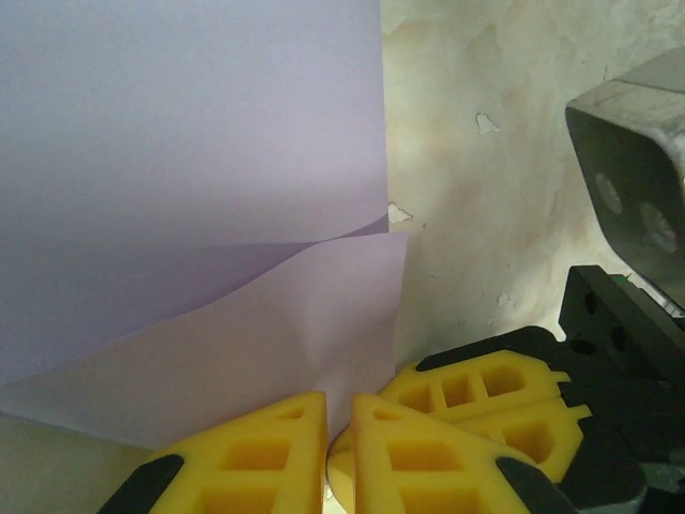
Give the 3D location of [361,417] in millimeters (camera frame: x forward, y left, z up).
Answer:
(78, -5, -29)

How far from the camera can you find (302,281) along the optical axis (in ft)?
0.32

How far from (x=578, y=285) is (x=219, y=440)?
11.7 cm

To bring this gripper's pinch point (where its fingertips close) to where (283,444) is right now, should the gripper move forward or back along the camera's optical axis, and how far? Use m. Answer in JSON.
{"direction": "back", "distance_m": 0.023}

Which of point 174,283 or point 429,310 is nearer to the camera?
point 174,283

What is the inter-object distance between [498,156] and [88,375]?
14.1 cm

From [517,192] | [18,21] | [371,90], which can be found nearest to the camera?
[18,21]

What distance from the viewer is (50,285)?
0.212 feet

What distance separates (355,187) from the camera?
106 millimetres

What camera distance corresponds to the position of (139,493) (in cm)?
5.6

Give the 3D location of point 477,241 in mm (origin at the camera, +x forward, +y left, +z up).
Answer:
(152, -51, 7)

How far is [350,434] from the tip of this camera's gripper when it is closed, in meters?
0.03

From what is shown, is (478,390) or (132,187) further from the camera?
(478,390)

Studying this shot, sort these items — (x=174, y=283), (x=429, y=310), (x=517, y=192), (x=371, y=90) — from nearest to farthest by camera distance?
(x=174, y=283), (x=371, y=90), (x=429, y=310), (x=517, y=192)

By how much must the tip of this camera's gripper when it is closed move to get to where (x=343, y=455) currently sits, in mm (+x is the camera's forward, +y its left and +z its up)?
(15, -1, -16)

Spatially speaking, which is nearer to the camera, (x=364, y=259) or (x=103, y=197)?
(x=103, y=197)

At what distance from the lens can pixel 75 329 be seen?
0.223 feet

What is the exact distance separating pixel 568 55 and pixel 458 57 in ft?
0.28

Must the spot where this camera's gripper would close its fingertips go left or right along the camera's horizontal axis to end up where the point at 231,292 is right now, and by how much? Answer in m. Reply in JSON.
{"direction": "left", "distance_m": 0.022}

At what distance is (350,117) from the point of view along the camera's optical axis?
100 millimetres

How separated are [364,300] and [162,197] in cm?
5.9

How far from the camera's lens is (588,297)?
12.8 centimetres

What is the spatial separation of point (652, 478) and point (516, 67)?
130 millimetres

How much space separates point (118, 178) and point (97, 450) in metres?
0.05

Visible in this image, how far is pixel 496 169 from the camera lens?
0.15m

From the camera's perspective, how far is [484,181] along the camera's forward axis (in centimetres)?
14.8

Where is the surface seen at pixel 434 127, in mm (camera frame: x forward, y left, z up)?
(123, -29, 39)
